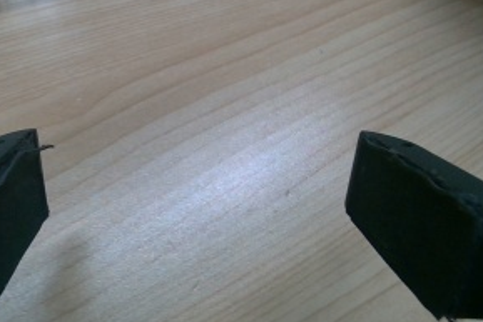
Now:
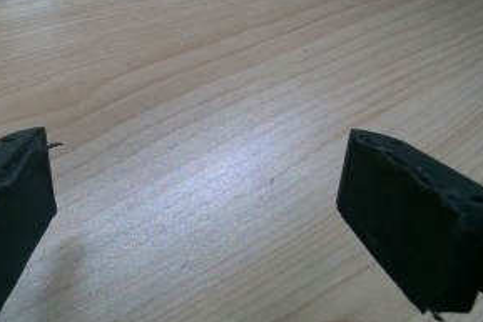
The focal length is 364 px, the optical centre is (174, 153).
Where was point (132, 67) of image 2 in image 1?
[139, 75]
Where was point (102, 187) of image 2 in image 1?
[108, 203]
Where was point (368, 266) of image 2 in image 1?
[393, 285]
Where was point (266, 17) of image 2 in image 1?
[279, 18]
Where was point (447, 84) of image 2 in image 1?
[477, 83]
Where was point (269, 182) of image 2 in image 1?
[285, 194]
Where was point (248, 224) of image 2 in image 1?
[262, 240]
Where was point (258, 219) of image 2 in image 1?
[273, 234]
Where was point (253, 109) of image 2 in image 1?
[266, 116]
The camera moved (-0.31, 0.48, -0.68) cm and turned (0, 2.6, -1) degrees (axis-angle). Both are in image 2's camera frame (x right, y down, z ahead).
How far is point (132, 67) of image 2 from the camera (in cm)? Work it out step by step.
Same point in image 1: (139, 75)
Lens distortion: small
Without the rotation = (139, 75) rotated by (0, -2.6, 1) degrees = (124, 74)
Parallax in x = 124 - 132 = -8 px, too small to triangulate
Depth by eye ≈ 17.0 cm
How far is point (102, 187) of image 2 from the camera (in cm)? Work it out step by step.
Same point in image 1: (108, 203)
Lens distortion: small
Without the rotation = (108, 203) rotated by (0, -2.6, 1) degrees = (90, 202)
Parallax in y = 202 - 187 = 15 px
Pixels from centre = 202 - 153 = 49 px
Depth = (focal length * move down - pixels from centre * move ahead) / parallax = (364 * 0.48 - 49 * (-0.68)) / 15 = (174.72 - (-33.32)) / 15 = 208.04 / 15 = 13.9 cm
